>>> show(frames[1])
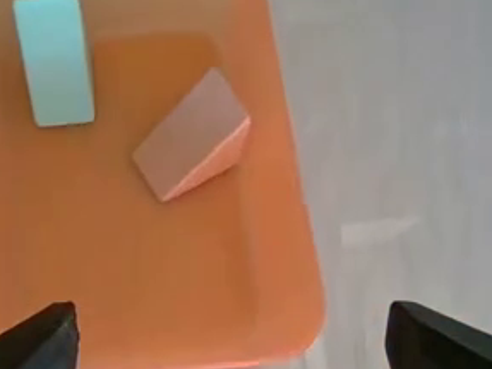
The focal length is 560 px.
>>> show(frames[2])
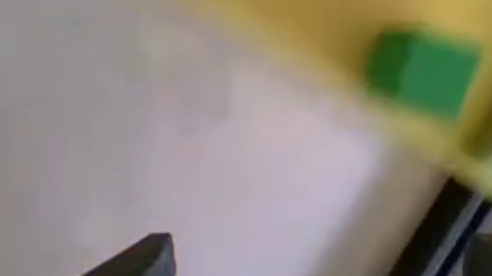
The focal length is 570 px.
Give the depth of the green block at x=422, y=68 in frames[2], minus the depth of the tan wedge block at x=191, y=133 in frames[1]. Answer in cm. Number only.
-3.6
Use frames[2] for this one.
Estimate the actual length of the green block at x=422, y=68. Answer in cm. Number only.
4.2
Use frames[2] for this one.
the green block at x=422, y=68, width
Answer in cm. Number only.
2.9
